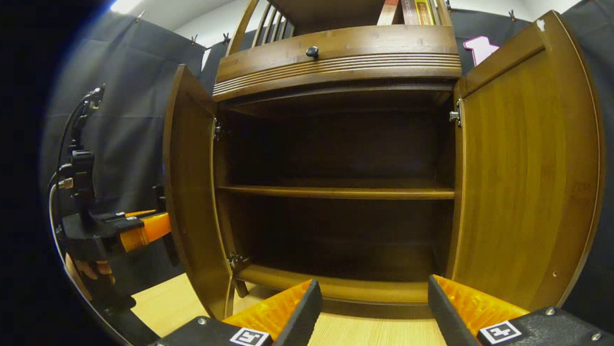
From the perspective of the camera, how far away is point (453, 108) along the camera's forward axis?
32.3cm

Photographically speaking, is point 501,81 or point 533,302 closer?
point 533,302

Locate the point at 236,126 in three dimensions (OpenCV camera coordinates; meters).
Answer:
(-0.200, -0.142, 0.592)

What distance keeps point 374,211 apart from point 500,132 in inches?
22.46

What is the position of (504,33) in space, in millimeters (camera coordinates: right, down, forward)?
(804, -738, 517)

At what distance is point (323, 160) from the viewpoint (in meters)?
0.75

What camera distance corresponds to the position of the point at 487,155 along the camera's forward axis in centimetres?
21.2

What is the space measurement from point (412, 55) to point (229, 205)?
1.857 feet

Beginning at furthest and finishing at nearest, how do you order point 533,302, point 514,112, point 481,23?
point 481,23 > point 514,112 > point 533,302

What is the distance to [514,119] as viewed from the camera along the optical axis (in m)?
0.14

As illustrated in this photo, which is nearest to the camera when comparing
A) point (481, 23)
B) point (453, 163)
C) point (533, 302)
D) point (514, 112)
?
point (533, 302)

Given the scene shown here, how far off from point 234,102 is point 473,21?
1034mm

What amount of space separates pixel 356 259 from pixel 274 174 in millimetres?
410

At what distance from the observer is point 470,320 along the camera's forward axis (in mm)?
64

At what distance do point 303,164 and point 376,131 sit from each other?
0.909ft

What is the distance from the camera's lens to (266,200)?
733mm

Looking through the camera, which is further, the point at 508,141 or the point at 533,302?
the point at 508,141

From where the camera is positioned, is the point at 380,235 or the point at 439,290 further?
the point at 380,235

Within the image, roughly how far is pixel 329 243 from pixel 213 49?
142.5 cm

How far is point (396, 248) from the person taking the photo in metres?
0.67

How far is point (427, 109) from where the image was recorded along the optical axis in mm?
539

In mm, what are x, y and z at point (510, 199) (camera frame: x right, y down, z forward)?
(204, 31, 159)

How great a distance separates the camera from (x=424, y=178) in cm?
58.8
